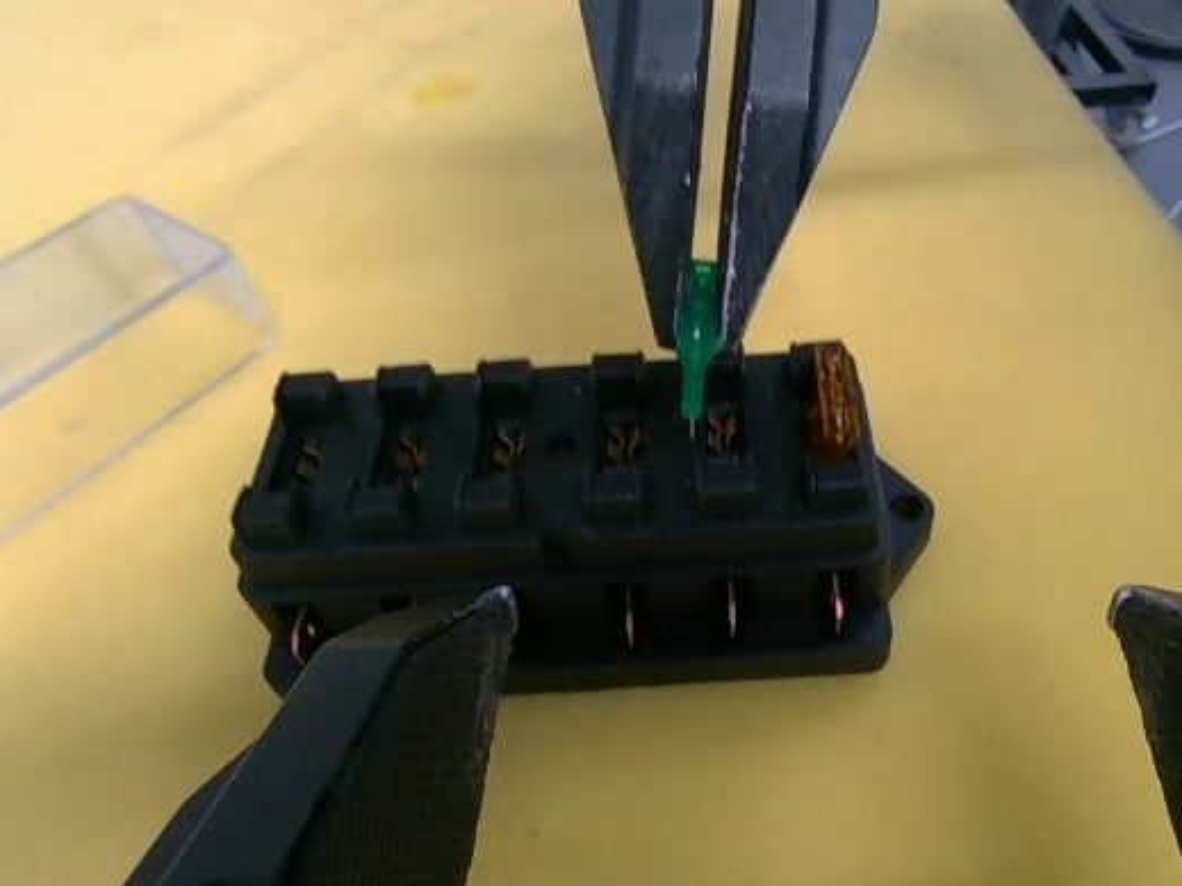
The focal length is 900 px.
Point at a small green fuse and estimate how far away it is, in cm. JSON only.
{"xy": [700, 342], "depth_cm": 12.0}
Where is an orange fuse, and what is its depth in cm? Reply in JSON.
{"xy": [830, 402], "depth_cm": 12.1}
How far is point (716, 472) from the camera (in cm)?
11.6
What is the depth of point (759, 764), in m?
0.123
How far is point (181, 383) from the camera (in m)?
0.175
